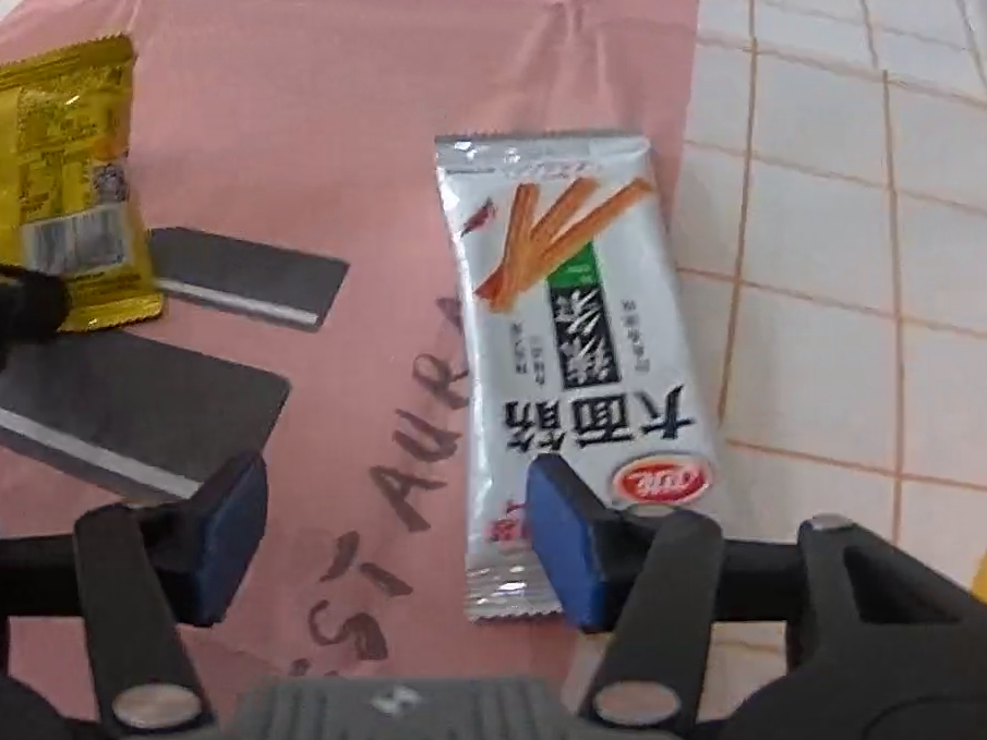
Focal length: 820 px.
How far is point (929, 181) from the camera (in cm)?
22.1
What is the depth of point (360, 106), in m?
0.265
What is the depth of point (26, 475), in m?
0.193
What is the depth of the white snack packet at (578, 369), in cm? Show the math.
Physical size ~ 5.2 cm
Edge pixels: (473, 377), (693, 362)
Apparent size = sqrt((693 - 473)**2 + (377 - 362)**2) = 221 px
Distance from the camera = focal length * physical size / apparent size = 820 * 5.2 / 221 = 19.3 cm
